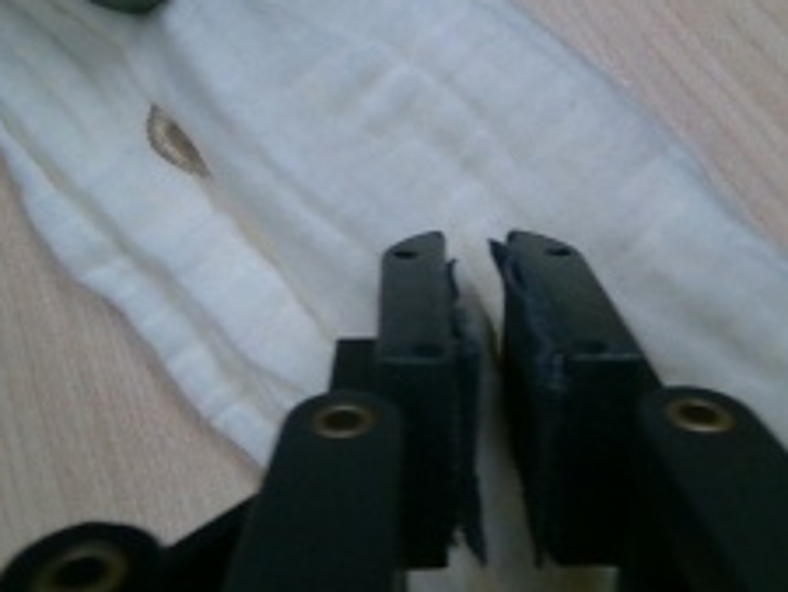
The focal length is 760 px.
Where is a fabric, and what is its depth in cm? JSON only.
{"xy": [337, 110], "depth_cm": 11.4}
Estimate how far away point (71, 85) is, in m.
0.138
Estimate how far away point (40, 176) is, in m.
0.133
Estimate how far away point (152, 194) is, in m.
0.120
